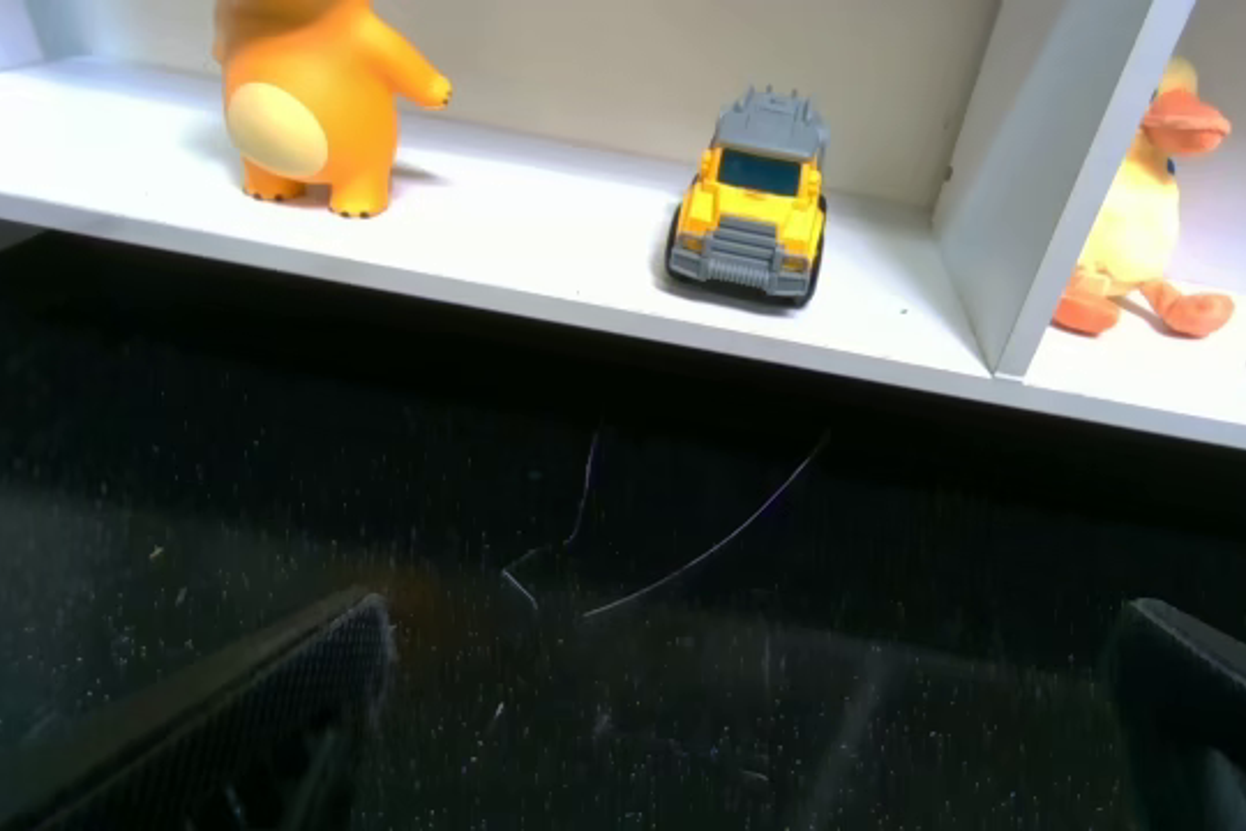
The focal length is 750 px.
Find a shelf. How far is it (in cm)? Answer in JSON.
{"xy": [907, 347], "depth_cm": 30.3}
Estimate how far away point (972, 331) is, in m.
0.324
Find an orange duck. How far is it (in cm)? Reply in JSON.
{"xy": [317, 93], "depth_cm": 29.1}
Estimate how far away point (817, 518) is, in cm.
36.1
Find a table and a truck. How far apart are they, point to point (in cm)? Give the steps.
Table: pixel (672, 575), depth ≈ 31.5 cm
Truck: pixel (755, 197), depth ≈ 28.6 cm
Difference in the image plane ≈ 15.4 cm
Depth difference = 31.5 − 28.6 = 2.9 cm
Total distance = √(difference in the image plane² + depth difference²) = √(15.4² + 2.9²) = 15.7 cm
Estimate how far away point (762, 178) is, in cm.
28.7
